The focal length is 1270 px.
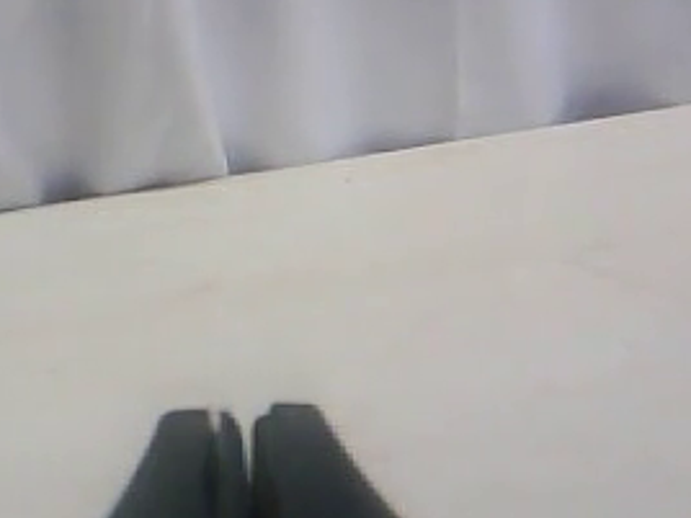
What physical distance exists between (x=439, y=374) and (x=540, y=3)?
0.878 ft

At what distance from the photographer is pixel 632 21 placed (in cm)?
71.7

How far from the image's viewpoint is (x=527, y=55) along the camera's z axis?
70.8 centimetres

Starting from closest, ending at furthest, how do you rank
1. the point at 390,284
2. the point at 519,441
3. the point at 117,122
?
the point at 519,441
the point at 390,284
the point at 117,122

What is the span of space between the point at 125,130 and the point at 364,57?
13.6 centimetres

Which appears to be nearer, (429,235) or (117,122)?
(429,235)

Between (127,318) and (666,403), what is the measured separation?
0.23 metres

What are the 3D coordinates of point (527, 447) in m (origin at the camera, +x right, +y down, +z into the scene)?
(0.065, 0.068, 0.469)

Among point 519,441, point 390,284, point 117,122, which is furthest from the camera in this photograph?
point 117,122

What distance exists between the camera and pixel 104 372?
1.749 ft

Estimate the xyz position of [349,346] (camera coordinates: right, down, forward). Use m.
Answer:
(0.001, 0.037, 0.536)

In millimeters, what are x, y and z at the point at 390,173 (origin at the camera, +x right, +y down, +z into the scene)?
(24, -46, 689)

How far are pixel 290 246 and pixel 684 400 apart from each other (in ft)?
0.69

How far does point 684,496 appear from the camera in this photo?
44.1cm

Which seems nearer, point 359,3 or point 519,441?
point 519,441

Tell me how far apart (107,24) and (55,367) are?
0.19 m

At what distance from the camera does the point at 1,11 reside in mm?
623

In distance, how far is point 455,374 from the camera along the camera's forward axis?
1.686 feet

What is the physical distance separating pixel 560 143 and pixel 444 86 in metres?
0.07

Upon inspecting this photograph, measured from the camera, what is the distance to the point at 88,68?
0.65 metres

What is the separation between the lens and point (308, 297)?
1.889ft

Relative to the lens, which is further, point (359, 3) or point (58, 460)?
point (359, 3)

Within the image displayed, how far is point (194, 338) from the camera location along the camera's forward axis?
0.55 meters
